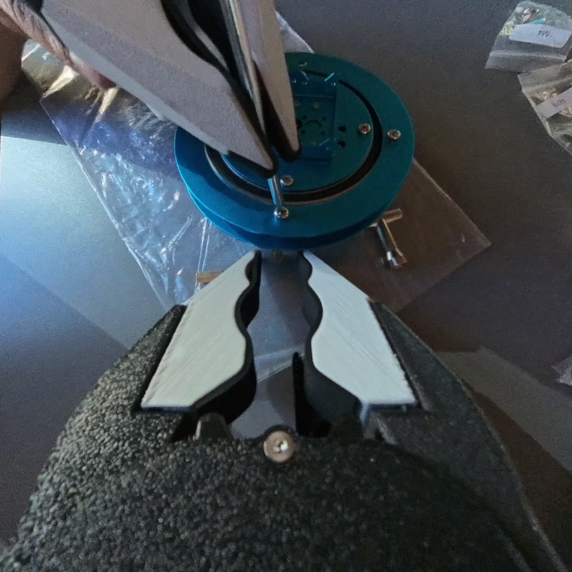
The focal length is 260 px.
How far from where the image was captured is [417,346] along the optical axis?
0.08 meters

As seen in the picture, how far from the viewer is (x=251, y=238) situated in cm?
11.9

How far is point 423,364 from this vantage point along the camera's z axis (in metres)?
0.07

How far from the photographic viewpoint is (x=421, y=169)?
0.527 feet

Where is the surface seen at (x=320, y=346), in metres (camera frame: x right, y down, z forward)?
(0.010, 0.018, 0.078)

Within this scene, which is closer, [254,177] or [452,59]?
[254,177]

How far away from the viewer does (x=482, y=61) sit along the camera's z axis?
171 mm

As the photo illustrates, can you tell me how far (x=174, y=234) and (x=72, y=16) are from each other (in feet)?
0.35

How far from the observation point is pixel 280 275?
0.504 feet

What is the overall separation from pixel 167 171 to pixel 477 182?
0.632 ft

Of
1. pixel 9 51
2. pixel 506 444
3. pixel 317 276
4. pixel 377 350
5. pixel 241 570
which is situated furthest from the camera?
pixel 9 51

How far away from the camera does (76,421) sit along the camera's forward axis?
0.06 m

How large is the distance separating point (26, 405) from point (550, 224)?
31.3cm

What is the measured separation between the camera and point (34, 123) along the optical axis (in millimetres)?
179

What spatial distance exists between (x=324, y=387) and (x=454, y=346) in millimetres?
108

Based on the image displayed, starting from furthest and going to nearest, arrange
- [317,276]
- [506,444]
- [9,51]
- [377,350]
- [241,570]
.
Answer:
[9,51], [506,444], [317,276], [377,350], [241,570]

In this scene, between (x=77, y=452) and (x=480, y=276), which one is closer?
(x=77, y=452)

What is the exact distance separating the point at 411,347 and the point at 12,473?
21.1 cm

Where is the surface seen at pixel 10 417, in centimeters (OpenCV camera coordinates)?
(-15.4, 7.3, 14.8)

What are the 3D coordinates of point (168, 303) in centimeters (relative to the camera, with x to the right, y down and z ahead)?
(-6.9, 1.0, 15.4)

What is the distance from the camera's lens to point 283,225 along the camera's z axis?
11.4 cm

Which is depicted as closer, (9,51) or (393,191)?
(393,191)
